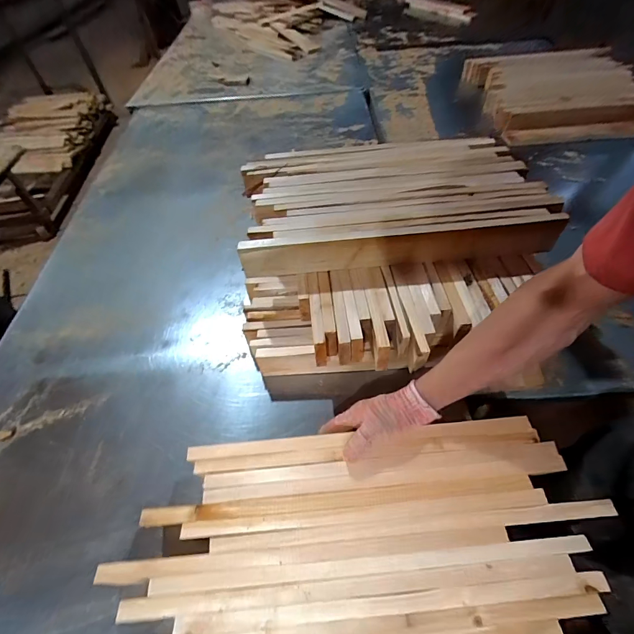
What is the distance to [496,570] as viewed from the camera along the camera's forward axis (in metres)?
0.406

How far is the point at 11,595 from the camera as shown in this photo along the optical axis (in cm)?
47.4

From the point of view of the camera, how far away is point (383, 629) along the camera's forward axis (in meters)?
0.381

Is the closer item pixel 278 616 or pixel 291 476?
pixel 278 616

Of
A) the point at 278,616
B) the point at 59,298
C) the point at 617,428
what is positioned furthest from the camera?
the point at 59,298

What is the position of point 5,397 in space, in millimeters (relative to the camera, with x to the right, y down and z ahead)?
(-586, 151, 658)

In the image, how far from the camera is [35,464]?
0.579 metres

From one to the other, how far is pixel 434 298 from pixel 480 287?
0.261ft

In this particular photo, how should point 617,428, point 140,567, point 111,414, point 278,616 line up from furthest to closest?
point 111,414 > point 617,428 > point 140,567 > point 278,616

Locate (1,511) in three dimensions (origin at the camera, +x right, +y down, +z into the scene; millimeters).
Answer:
(-484, 299, 537)

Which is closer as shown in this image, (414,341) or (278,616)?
(278,616)

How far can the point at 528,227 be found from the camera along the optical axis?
0.580 m

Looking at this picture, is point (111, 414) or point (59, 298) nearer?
point (111, 414)

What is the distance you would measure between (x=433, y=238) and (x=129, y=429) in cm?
60.3

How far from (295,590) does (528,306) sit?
42.4 centimetres

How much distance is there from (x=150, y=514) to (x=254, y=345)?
0.284 metres

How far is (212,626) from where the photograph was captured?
39.2 cm

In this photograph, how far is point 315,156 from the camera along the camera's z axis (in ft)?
2.421

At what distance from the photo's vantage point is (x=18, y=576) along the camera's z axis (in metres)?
0.485

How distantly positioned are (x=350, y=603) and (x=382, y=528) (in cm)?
8.5

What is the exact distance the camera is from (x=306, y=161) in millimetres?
727

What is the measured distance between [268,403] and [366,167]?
0.494 m

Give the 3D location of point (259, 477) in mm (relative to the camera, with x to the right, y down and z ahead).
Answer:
(-78, 218, 475)
